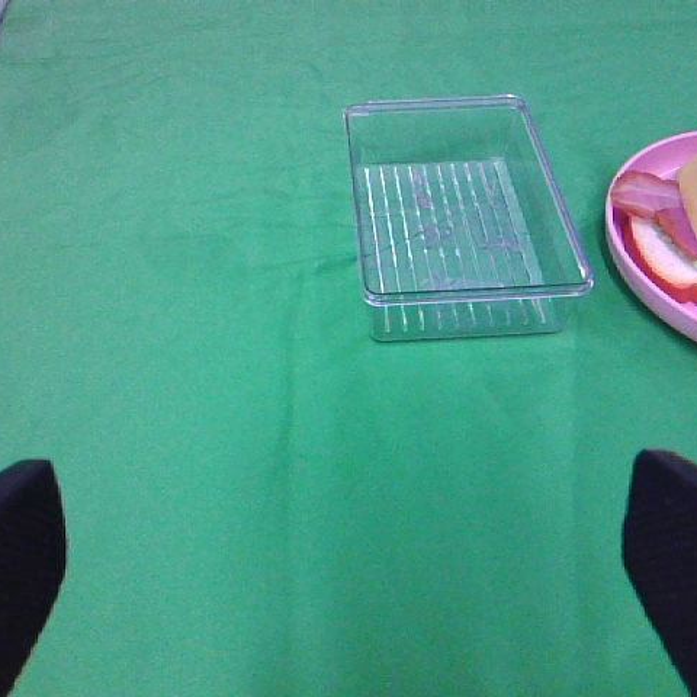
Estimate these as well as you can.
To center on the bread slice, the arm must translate right.
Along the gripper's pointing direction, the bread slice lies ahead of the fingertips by 33.6 cm.
